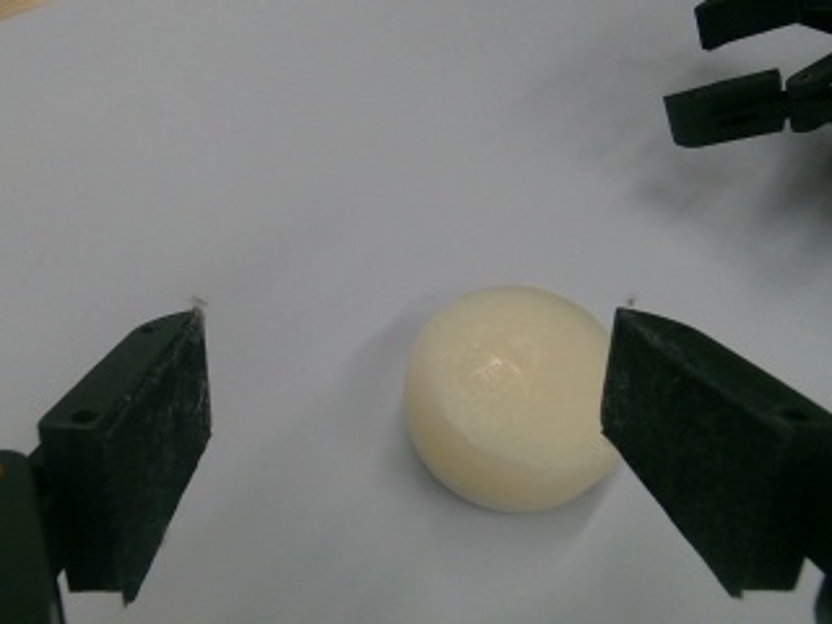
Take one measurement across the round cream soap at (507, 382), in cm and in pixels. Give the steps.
Actual size ≈ 6.6 cm
Edges: (499, 287), (518, 509)
Size in the image = √((518 - 499)² + (509 - 287)²) = 223 px
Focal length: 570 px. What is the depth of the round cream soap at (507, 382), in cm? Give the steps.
Distance from the camera = focal length · actual size / size in the image = 570 · 6.6 / 223 = 16.9 cm
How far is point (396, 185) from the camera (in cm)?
25.5
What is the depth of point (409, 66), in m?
0.312
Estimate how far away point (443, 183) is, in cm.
25.7
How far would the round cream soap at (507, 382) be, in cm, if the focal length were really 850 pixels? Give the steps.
Distance from the camera = focal length · actual size / size in the image = 850 · 6.6 / 223 = 25.2 cm
